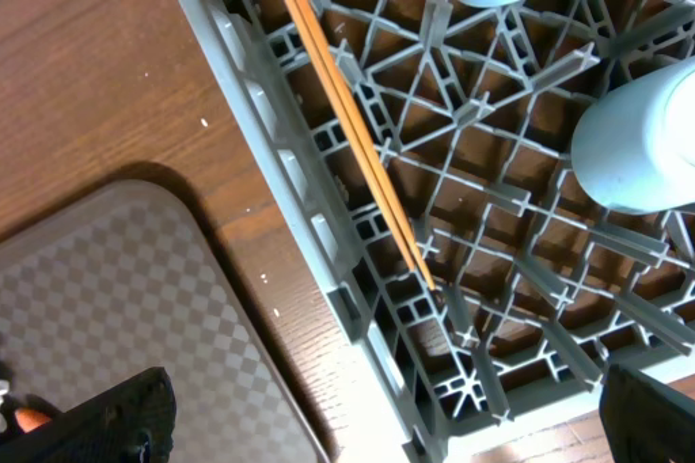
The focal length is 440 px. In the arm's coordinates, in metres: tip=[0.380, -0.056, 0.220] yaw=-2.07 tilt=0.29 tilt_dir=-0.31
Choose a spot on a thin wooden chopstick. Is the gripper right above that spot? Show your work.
Thin wooden chopstick: pixel (310, 31)
Spot straight below the gripper: (396, 247)
Error right in the picture ≈ -0.055 m
Error up in the picture ≈ 0.138 m
Picture right, in the arm's axes = (cos(yaw), sin(yaw)) = (cos(-2.07), sin(-2.07)) = (-0.479, -0.878)
Picture up, in the arm's axes = (-sin(yaw), cos(yaw)) = (0.878, -0.479)
Move = error right × picture right + error up × picture up = -0.055 × (-0.479, -0.878) + 0.138 × (0.878, -0.479) = (0.148, -0.018) m
New position = tip + move = (0.380, -0.056) + (0.148, -0.018) = (0.528, -0.074) m
Length of the move = √(0.148² + (-0.018)²) = 0.149 m
Lined up (within 0.02 m)? 0.149 ≥ 0.02, so no
